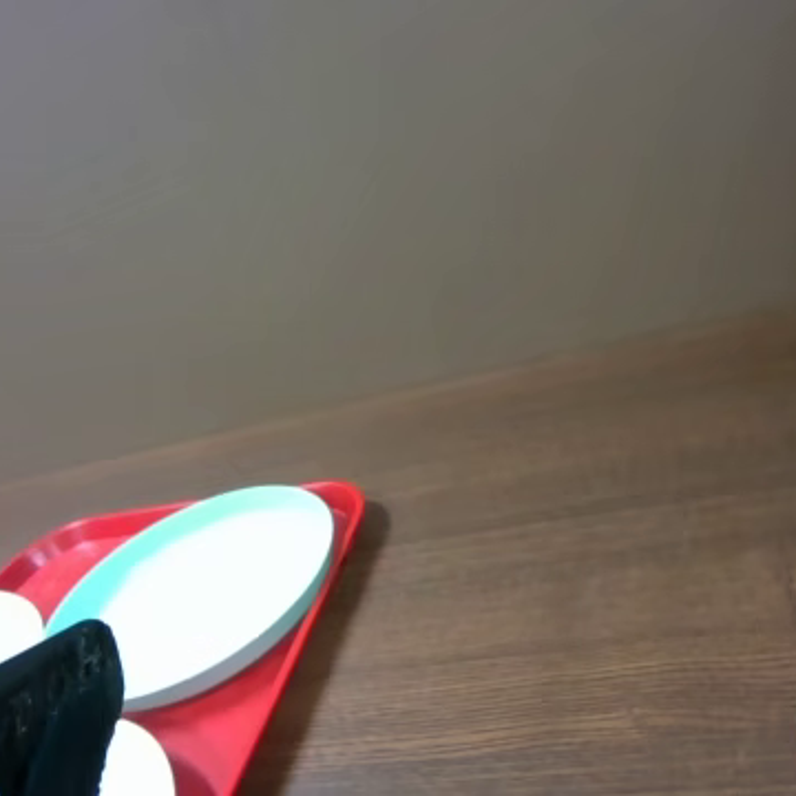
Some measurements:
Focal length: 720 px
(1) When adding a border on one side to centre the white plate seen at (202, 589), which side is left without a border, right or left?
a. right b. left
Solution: a
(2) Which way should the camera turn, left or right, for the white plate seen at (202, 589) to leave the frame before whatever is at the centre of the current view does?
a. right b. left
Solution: a
